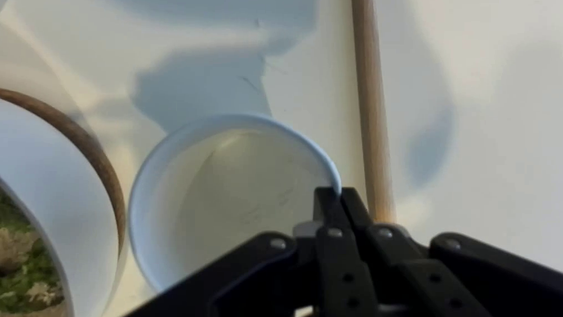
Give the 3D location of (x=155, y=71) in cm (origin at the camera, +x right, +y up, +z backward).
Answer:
(-8.7, 6.0, -28.0)

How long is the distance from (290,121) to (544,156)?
20.5cm

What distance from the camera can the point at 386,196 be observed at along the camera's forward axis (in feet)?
1.04

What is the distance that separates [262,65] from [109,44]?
0.10 m

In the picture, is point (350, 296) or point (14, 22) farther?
point (14, 22)

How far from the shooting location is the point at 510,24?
0.31 m

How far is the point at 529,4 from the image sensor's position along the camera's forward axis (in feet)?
1.01

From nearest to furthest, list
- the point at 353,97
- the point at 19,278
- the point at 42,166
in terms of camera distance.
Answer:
the point at 42,166 < the point at 19,278 < the point at 353,97

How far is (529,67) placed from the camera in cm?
31.7

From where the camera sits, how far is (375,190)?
316 millimetres

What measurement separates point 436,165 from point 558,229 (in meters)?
0.12

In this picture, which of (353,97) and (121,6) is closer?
(121,6)

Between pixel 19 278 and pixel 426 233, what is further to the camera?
pixel 426 233

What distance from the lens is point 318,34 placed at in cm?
29.1

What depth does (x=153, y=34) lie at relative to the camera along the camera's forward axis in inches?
10.82

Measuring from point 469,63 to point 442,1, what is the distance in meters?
0.05

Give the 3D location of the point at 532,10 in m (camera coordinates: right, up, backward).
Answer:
(0.180, 0.107, -0.308)

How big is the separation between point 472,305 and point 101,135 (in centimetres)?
26.2

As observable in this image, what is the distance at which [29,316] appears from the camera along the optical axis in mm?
279

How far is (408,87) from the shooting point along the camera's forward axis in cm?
30.7

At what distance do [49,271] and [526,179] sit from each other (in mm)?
354

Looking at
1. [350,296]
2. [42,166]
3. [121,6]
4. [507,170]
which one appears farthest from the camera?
[507,170]

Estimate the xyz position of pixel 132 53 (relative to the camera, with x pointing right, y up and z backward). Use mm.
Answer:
(-101, 71, -276)
